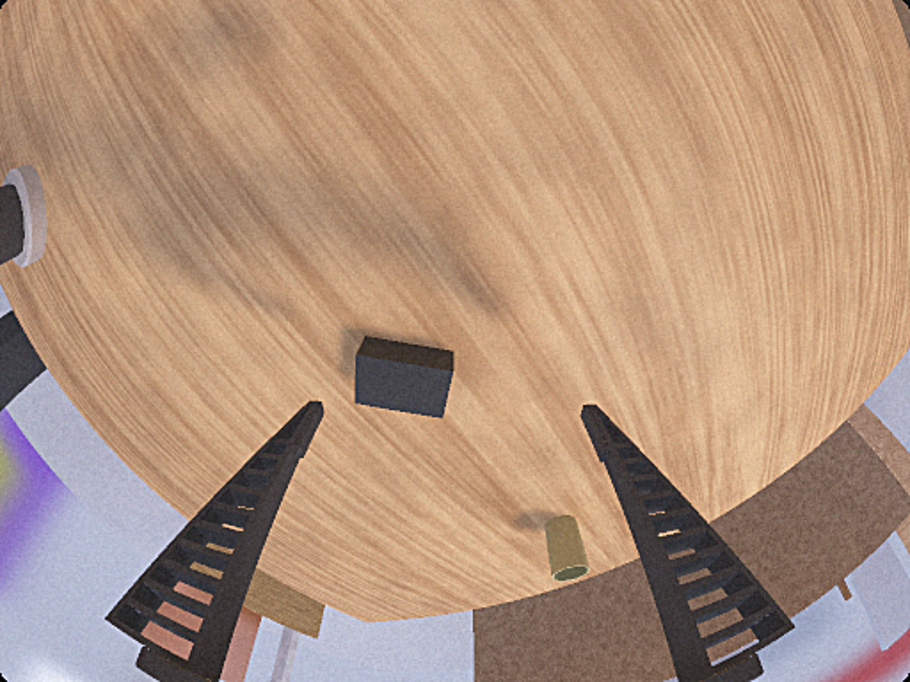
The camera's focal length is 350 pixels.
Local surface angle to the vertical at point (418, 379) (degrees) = 90
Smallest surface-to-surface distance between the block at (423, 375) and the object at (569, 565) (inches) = 6.1
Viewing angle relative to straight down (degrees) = 28
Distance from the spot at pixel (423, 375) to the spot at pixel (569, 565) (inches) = 7.3
